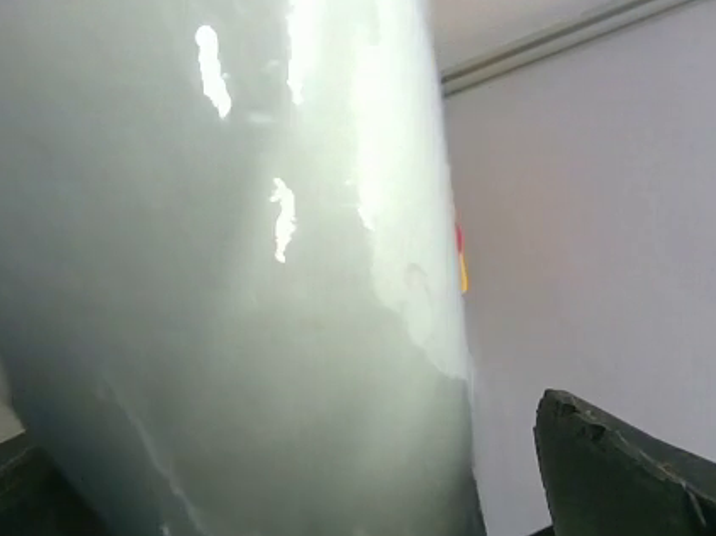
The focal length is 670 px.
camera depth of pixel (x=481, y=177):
89 cm
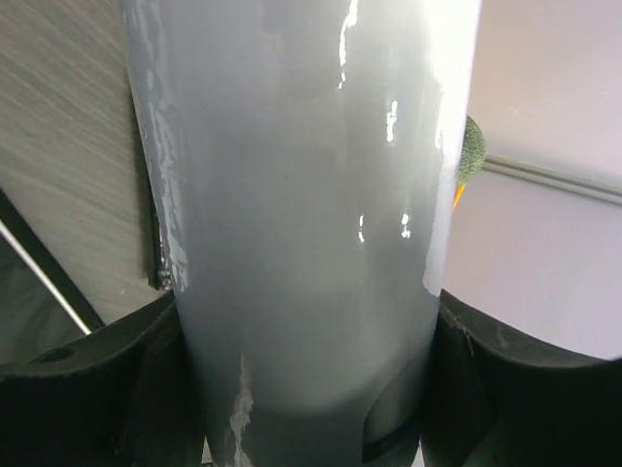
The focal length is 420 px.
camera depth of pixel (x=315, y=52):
6 cm
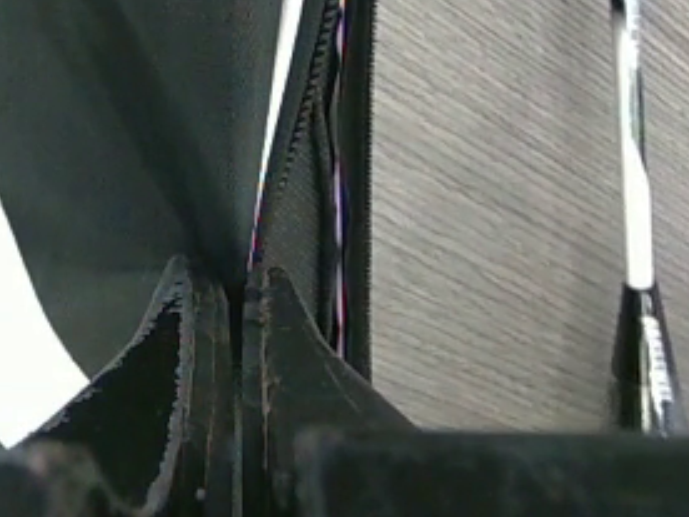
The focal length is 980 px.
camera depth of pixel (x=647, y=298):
32 cm
